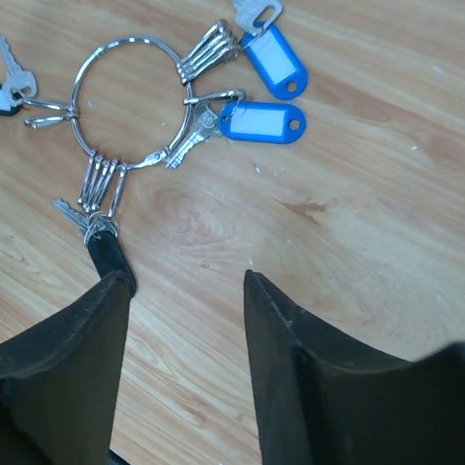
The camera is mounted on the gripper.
Operator: In the photo, is the blue tag near column 255, row 121 right or left of the black tag near column 109, row 259?
Robot: Right
Operator: As seen in the frame, should the black tag near column 109, row 259 be carried up or down to reach the blue tag near column 255, row 121?
Robot: Up
Operator: Quick check: is the blue tag near column 255, row 121 less than 40 mm wide? Yes or no?
Robot: Yes
